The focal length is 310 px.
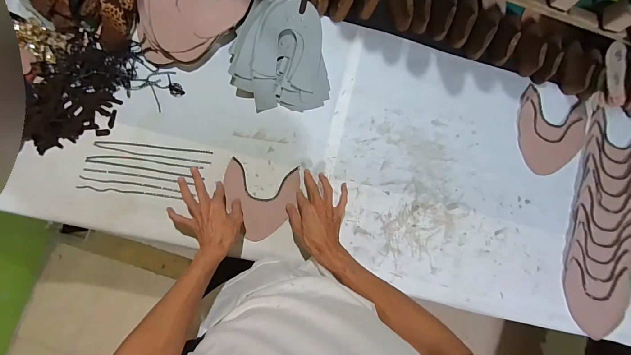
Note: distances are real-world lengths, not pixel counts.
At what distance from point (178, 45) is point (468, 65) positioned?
2.233 ft

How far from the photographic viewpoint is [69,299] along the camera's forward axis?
4.170 feet

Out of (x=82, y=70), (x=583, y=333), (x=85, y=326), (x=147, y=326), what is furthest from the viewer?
(x=85, y=326)

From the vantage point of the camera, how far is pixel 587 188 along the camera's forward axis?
0.76m

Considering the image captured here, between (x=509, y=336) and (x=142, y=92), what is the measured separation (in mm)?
1966

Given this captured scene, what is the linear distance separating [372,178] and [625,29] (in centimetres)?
63.0

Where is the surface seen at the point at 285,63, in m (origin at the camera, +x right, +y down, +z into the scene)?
(-0.066, -0.245, 0.665)

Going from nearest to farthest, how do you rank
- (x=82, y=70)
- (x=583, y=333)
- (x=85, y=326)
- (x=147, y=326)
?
(x=147, y=326), (x=82, y=70), (x=583, y=333), (x=85, y=326)

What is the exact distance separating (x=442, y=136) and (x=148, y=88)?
0.67 m

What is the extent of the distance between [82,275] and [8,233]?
31.2 cm

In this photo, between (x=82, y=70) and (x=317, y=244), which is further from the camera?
(x=82, y=70)

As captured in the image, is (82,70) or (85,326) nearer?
(82,70)

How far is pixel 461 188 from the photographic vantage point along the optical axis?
736 millimetres

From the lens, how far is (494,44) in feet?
2.45

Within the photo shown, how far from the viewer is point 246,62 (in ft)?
2.13

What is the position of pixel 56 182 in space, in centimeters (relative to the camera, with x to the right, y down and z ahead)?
(-52.0, 0.9, 61.1)

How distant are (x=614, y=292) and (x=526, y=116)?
0.46 m

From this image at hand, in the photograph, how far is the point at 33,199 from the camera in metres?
0.60

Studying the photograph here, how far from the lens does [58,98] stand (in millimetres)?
627

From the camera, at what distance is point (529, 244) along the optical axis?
2.410 feet

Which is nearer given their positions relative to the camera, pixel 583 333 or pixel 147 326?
pixel 147 326

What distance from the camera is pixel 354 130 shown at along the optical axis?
71.5 cm

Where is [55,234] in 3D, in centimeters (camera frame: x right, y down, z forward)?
(-112.4, 24.7, 131.7)
